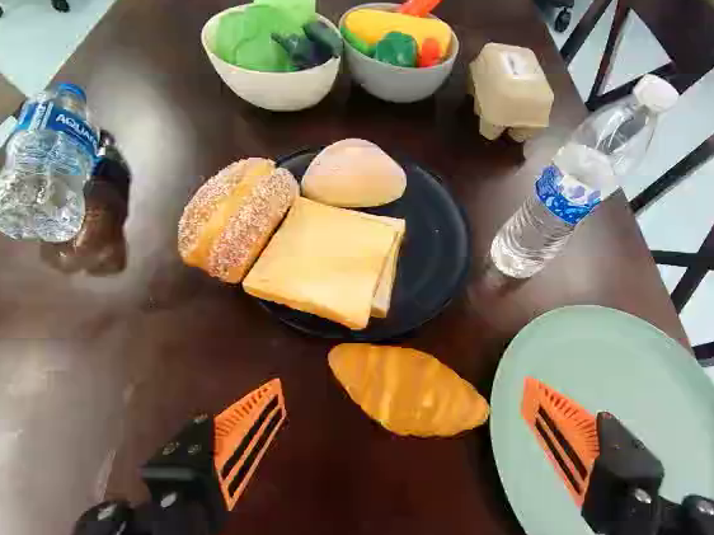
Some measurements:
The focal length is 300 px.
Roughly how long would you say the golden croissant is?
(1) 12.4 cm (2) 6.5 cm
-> (1) 12.4 cm
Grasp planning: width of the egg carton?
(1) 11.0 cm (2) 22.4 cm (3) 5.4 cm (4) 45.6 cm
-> (1) 11.0 cm
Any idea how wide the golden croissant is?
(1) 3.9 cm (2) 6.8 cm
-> (2) 6.8 cm
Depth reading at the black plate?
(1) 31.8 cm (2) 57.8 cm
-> (1) 31.8 cm
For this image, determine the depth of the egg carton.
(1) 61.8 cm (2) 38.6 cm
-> (2) 38.6 cm
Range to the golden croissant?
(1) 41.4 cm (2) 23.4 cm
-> (2) 23.4 cm
